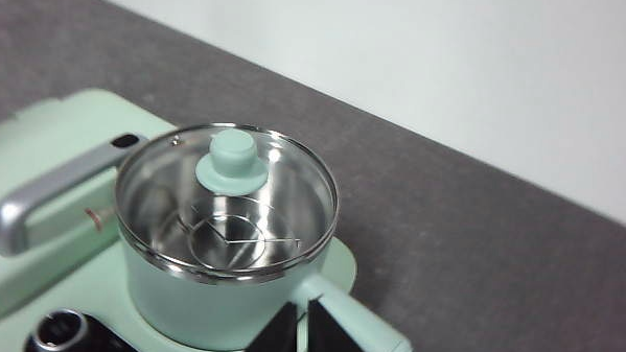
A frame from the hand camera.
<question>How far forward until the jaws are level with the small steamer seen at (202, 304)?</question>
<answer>0.153 m</answer>
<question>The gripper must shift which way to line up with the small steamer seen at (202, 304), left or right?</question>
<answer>left</answer>
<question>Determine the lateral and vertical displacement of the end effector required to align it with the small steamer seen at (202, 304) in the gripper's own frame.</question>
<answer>left 0.063 m, then down 0.096 m</answer>
